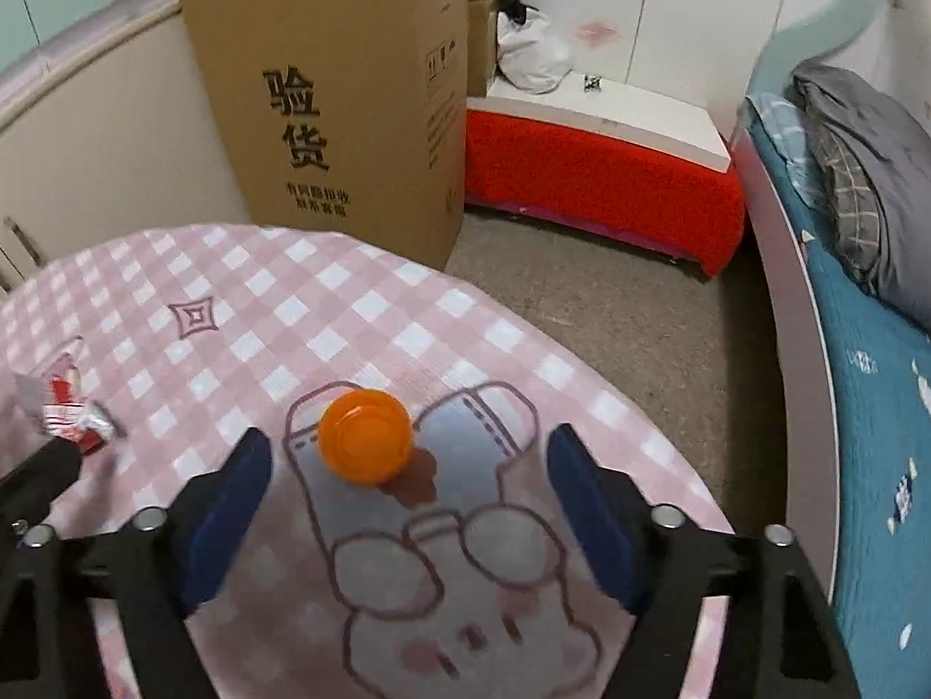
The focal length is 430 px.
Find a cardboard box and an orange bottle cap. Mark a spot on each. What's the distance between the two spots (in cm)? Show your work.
Cardboard box: at (482, 10), depth ~ 77.0 cm
Orange bottle cap: at (366, 431), depth ~ 13.1 cm
Difference in the image plane ~ 74.4 cm
Depth difference = 77.0 - 13.1 = 63.9 cm
Straight-line distance = sqrt(difference in the image plane**2 + depth difference**2) = sqrt(74.4**2 + 63.9**2) = 98.1 cm
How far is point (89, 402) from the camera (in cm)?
15.1
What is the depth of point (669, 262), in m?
1.103
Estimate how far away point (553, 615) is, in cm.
10.2
